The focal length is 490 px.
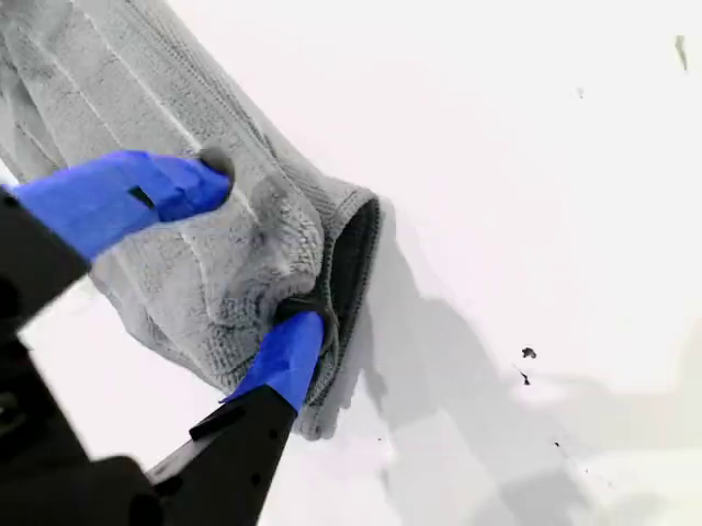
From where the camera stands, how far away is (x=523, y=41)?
13.9cm

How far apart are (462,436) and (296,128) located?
12.1cm

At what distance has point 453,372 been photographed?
163mm

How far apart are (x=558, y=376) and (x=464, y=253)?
0.045m

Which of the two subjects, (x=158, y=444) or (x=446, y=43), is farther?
(x=158, y=444)

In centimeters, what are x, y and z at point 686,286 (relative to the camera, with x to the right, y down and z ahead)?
(8.4, 0.6, 12.7)

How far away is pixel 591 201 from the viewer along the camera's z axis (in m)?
0.136

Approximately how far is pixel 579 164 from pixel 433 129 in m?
0.044

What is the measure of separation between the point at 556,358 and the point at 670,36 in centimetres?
8.9

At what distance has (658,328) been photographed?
5.17 inches

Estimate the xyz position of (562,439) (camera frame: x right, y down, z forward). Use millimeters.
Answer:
(62, 53, 148)

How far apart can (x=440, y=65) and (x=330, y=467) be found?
0.497 ft

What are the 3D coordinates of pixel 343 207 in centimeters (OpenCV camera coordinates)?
(-0.3, -1.7, 15.4)

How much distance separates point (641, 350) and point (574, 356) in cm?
1.7

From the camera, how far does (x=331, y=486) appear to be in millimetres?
196

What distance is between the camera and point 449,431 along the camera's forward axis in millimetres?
166

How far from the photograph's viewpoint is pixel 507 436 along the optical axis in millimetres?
156

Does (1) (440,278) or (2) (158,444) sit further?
(2) (158,444)

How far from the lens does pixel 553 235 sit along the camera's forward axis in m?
0.142

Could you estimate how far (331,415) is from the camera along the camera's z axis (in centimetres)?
19.1
